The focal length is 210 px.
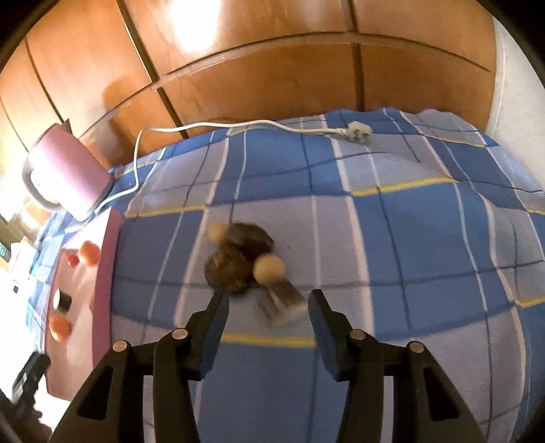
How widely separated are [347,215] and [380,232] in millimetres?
39

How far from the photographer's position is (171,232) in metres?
0.251

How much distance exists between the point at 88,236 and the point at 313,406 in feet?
1.412

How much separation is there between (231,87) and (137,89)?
0.727 ft

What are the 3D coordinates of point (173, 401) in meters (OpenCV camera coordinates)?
(-0.026, 0.045, 0.040)

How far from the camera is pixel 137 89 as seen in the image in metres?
0.307

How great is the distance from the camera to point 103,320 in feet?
0.572

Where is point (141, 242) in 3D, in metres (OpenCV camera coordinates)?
(-0.176, 0.006, 0.256)

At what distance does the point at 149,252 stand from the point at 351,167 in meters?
0.272

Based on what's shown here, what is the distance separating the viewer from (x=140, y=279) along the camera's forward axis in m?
0.219

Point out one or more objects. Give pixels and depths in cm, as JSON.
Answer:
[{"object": "small dark block", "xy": [281, 300], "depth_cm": 14.3}, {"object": "plug", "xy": [356, 132], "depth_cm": 25.4}]

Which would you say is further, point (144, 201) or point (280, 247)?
point (144, 201)

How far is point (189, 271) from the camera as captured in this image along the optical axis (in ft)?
0.698

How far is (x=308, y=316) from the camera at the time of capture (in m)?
0.159

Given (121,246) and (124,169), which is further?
(124,169)

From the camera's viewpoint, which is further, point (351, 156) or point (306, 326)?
point (351, 156)

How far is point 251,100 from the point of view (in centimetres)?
34.6

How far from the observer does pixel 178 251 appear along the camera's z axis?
232 millimetres
